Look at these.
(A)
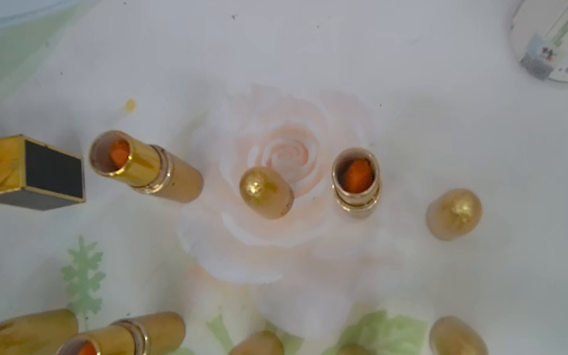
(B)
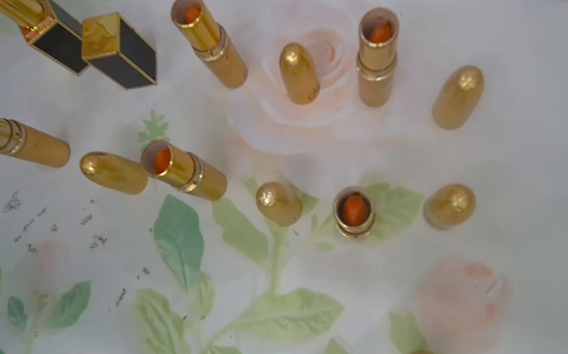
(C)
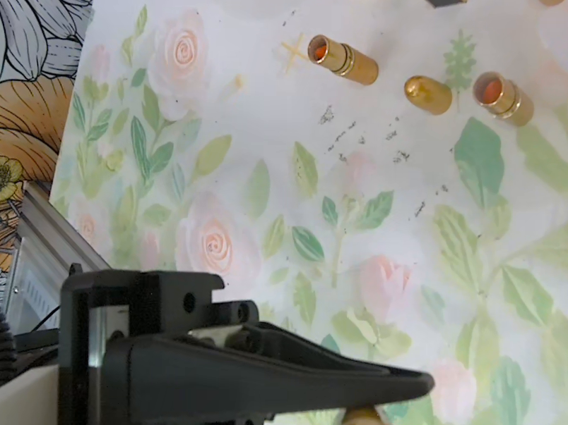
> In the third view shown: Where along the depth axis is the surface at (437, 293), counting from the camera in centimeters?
30.2 centimeters
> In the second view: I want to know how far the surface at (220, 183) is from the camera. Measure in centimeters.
20.8 centimeters
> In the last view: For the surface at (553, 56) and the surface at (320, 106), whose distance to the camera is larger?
the surface at (320, 106)
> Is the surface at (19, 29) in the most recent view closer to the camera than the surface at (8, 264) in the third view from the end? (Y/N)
N
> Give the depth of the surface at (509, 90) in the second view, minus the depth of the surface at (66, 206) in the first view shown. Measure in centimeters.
-3.1 centimeters
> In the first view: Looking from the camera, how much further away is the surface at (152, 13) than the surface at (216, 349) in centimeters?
4.0 centimeters
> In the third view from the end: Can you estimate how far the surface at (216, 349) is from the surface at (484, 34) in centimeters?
19.6 centimeters
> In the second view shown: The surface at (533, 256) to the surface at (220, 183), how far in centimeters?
17.1 centimeters
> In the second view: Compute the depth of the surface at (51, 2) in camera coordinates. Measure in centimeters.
22.6 centimeters
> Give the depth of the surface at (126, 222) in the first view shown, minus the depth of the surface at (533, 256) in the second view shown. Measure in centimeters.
4.4 centimeters
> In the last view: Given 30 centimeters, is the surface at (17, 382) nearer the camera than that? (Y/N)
Y
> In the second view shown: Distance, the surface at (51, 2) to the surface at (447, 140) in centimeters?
24.2 centimeters
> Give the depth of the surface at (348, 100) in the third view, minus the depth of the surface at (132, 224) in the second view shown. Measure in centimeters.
12.1 centimeters
